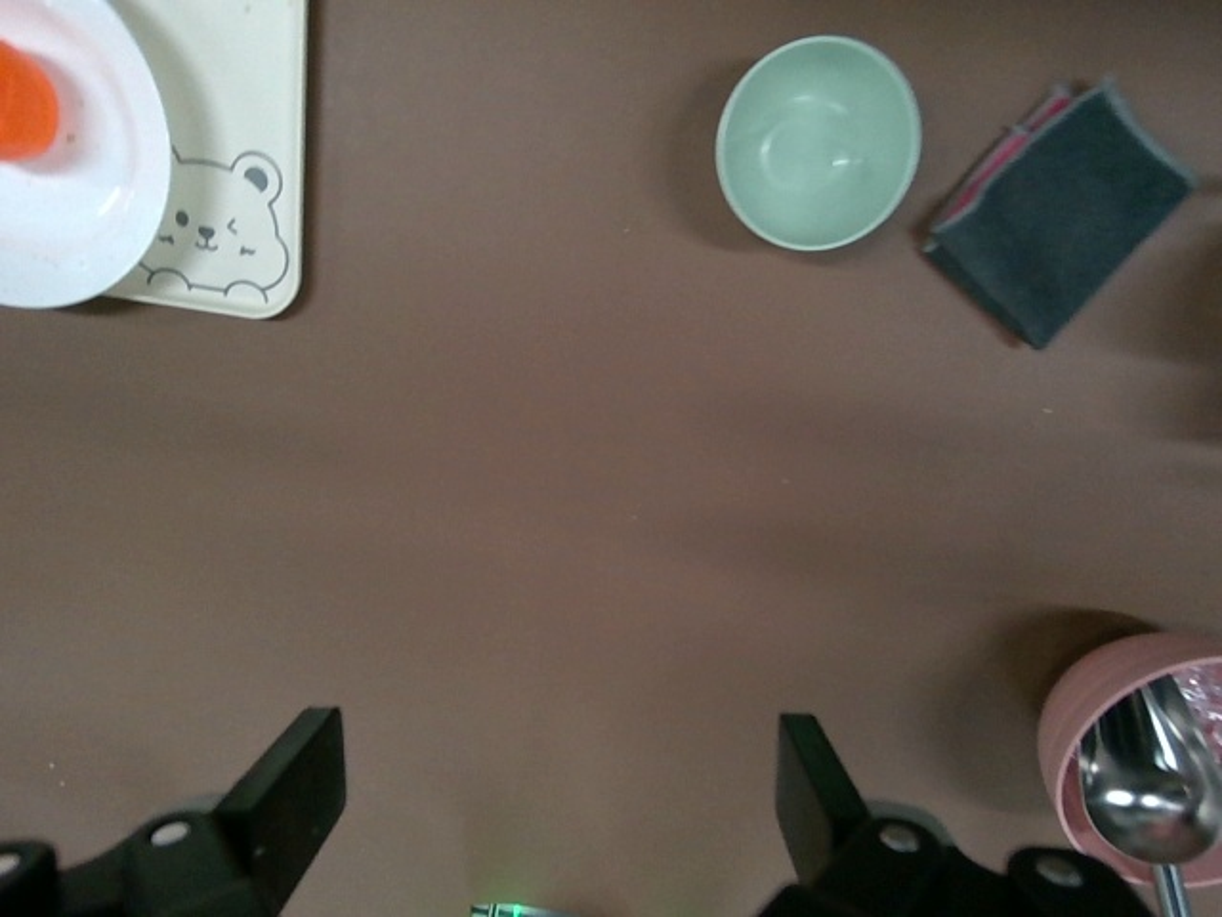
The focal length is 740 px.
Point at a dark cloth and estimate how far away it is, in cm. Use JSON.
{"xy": [1060, 213], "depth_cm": 47.9}
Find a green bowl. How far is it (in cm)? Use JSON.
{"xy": [818, 142], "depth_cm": 47.3}
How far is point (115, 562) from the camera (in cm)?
59.9
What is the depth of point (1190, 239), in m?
0.497
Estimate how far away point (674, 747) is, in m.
0.632
